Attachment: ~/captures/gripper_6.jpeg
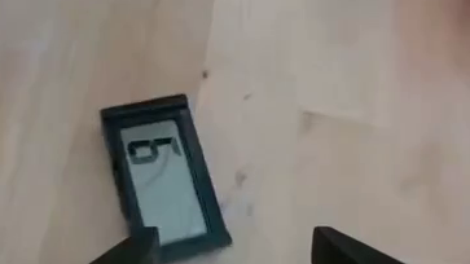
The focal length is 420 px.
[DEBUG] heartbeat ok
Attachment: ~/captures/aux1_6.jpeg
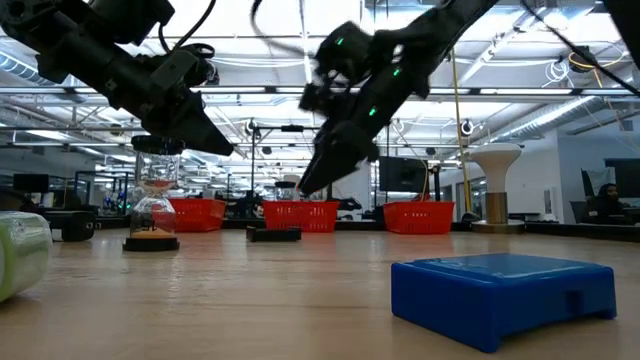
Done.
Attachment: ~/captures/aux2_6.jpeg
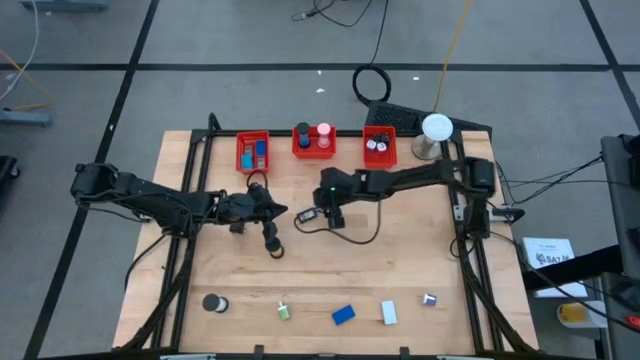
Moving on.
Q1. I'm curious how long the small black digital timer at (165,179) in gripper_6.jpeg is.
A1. About 6.2 cm.

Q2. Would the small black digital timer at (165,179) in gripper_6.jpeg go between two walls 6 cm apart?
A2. Yes.

